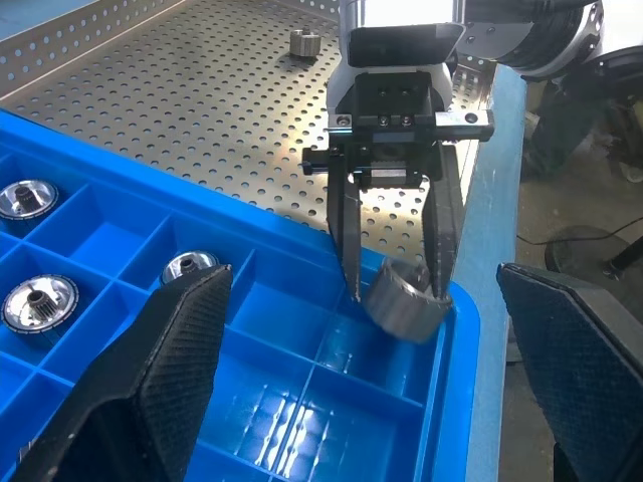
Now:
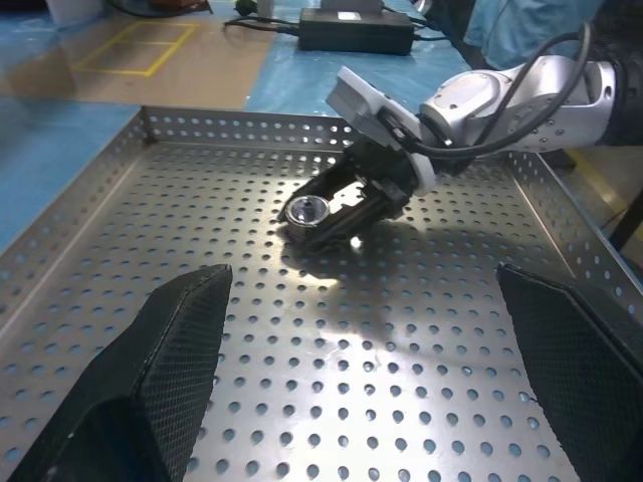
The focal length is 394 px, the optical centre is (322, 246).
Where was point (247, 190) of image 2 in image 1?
[269, 31]
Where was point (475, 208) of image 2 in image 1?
hidden
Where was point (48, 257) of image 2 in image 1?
[123, 25]
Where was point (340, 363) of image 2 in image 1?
[267, 130]
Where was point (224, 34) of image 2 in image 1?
out of view
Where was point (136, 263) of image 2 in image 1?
[174, 47]
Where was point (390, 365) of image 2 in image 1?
[296, 141]
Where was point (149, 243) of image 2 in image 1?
[187, 39]
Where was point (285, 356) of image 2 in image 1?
[237, 116]
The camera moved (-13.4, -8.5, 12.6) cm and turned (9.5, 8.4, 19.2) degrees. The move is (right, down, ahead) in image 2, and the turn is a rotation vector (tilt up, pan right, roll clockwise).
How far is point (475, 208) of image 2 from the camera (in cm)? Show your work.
Match in image 1: hidden, so can't triangulate
Estimated depth ≈ 34.0 cm
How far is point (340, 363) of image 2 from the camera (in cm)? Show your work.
Match in image 1: (267, 130)
Lens distortion: small
Without the rotation = (267, 130) rotated by (-9.5, -8.4, -19.2) degrees = (185, 228)
Shift in x = 185 - 340 = -155 px
Pixels from centre = 185 - 322 = -137 px
Depth = (focal length · move right - pixels from centre · move ahead) / shift = (394 · (-13.4) - (-137) · 12.6) / (-155) = (-5279.6 - (-1726.2)) / (-155) = -3553.4 / (-155) = 22.9 cm
